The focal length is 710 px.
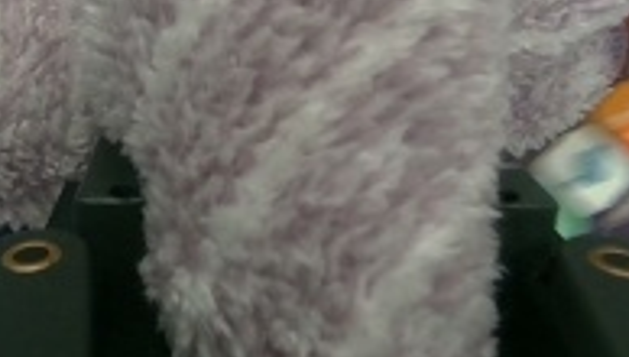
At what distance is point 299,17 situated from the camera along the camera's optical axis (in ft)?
0.214

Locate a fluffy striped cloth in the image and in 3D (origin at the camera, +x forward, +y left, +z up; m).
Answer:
(303, 40), at (0.066, 0.001, 0.013)

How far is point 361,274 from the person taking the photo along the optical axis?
0.065m

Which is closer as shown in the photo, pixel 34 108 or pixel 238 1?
pixel 238 1

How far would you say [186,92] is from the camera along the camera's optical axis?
2.80 inches

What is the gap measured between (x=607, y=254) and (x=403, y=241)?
0.089 feet

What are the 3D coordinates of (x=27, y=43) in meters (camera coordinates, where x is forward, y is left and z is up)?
(0.089, 0.039, 0.018)

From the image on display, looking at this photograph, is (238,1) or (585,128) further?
(585,128)

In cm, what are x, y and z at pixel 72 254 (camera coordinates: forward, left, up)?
(7.3, 2.6, -0.8)

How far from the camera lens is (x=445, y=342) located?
6.6 centimetres

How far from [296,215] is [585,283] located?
30mm

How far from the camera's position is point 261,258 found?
2.66 inches

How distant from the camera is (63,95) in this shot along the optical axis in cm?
9.3

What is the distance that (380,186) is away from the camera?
0.211 ft

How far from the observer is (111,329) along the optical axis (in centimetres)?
8.0

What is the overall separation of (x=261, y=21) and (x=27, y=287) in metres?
0.035

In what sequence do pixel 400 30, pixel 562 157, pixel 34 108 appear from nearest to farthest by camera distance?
1. pixel 400 30
2. pixel 34 108
3. pixel 562 157
